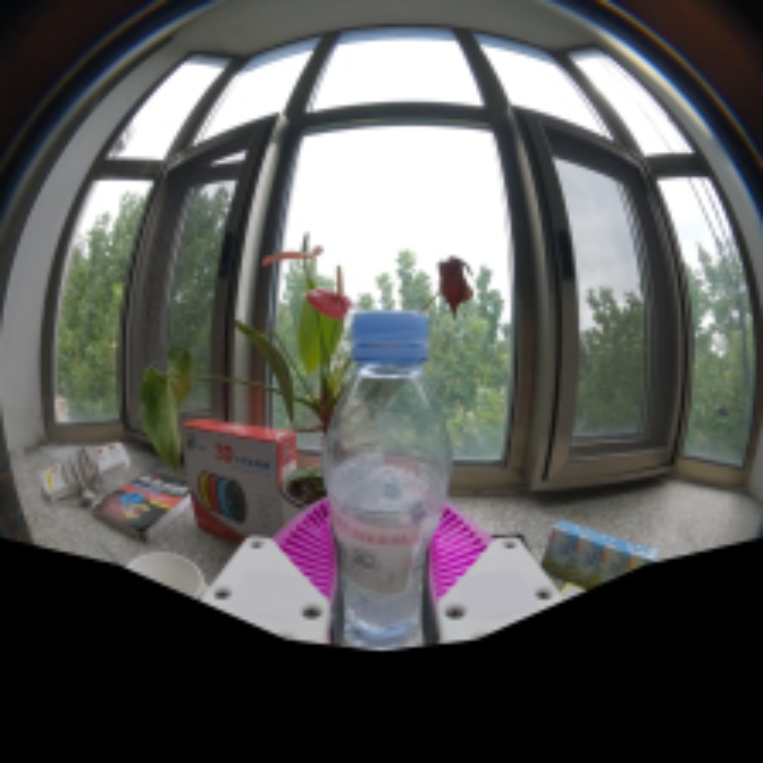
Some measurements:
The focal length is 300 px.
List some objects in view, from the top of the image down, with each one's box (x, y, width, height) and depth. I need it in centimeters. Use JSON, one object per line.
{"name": "potted anthurium plant", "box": [140, 238, 333, 270], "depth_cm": 33.6}
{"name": "red and white box", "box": [184, 419, 112, 123], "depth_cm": 41.0}
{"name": "blue and yellow box", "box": [542, 521, 115, 68], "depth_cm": 31.7}

